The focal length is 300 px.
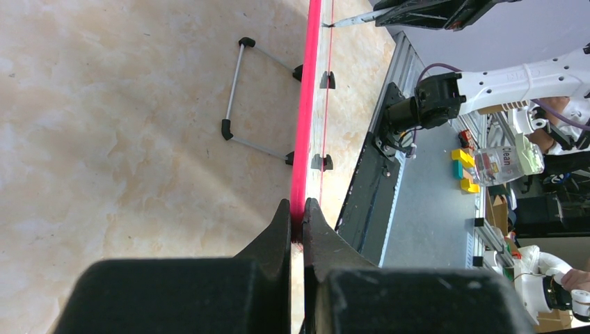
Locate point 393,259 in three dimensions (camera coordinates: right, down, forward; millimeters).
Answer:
(174, 171, 558)

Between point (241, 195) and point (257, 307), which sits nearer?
point (257, 307)

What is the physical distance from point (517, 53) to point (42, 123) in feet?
3.10

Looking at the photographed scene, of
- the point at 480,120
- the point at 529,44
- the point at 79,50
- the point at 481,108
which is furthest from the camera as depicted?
the point at 480,120

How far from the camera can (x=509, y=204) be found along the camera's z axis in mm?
1125

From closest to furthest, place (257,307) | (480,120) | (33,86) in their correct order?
(257,307) → (33,86) → (480,120)

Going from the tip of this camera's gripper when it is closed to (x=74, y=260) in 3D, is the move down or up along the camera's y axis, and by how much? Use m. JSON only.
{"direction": "down", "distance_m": 0.059}

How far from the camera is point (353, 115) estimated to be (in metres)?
0.57

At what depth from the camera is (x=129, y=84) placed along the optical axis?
0.31 metres

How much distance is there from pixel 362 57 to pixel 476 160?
0.53 metres

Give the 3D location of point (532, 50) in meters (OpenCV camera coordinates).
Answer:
(0.570, -0.287, 0.728)

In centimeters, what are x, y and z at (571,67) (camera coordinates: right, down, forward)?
(43.1, -15.9, 47.2)

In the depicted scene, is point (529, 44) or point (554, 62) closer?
point (554, 62)

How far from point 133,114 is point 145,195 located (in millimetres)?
83

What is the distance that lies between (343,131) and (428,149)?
341 mm

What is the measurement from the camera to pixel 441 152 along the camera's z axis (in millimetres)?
823

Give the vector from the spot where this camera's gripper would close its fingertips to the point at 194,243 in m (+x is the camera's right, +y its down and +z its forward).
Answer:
(-0.113, 0.061, 0.170)

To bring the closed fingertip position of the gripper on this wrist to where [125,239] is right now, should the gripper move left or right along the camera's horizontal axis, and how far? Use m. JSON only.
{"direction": "left", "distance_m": 0.162}

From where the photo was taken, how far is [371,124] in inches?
24.01

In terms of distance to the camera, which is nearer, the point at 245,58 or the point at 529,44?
the point at 245,58

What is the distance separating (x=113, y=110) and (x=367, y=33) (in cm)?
56.9

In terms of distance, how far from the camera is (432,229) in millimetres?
692

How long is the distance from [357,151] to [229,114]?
10.58 inches

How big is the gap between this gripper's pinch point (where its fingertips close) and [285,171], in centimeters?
28.1

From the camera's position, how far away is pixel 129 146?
0.29m

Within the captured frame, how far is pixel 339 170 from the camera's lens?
51.0cm

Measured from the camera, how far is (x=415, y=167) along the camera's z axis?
0.70m
